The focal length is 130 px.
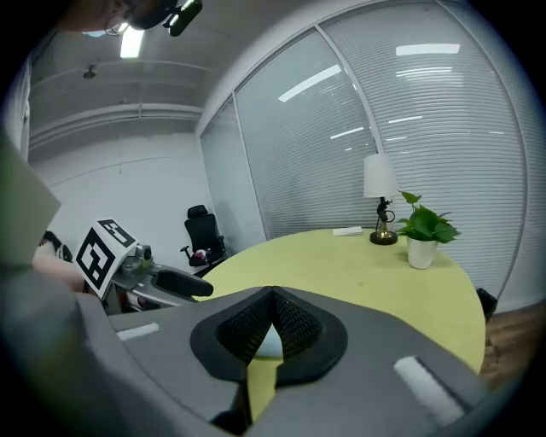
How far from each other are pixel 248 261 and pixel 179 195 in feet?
6.299

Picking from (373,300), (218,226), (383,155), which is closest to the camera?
(373,300)

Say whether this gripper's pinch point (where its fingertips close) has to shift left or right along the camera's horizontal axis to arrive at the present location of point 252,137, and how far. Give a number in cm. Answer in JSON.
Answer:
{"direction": "left", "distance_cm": 19.9}

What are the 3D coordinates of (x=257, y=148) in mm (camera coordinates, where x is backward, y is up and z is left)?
(-1124, 670, 151)

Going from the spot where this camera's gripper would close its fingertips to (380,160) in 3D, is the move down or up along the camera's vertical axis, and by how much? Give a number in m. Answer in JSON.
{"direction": "up", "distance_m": 0.288}

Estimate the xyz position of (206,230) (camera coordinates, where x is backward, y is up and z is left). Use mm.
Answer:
(-1957, -166, 1076)

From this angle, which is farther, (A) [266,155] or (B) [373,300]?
(A) [266,155]

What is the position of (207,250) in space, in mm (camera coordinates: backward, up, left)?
(-1799, -463, 987)

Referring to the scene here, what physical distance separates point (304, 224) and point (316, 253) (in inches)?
19.21

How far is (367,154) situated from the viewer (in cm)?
60.3

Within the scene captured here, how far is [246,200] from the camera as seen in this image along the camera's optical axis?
4.673 feet

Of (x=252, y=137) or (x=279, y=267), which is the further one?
(x=252, y=137)

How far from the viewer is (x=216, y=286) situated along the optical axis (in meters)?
0.455

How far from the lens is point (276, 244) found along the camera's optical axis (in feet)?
2.607

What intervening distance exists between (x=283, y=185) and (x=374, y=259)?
2.747ft

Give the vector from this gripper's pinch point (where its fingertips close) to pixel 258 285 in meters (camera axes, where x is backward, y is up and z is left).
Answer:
(-0.312, -0.175, 0.046)

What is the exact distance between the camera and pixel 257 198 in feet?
4.265

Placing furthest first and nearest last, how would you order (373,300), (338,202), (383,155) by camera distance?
(338,202), (383,155), (373,300)

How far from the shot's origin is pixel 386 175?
392 mm

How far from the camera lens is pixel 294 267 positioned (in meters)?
0.488

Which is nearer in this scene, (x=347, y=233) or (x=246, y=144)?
(x=347, y=233)

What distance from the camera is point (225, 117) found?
1.307m

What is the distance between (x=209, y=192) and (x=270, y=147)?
1.492m

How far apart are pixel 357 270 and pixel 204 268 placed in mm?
2354

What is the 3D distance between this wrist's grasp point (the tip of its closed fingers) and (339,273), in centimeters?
37.3

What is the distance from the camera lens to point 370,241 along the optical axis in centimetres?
51.4

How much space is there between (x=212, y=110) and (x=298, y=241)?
207.1cm
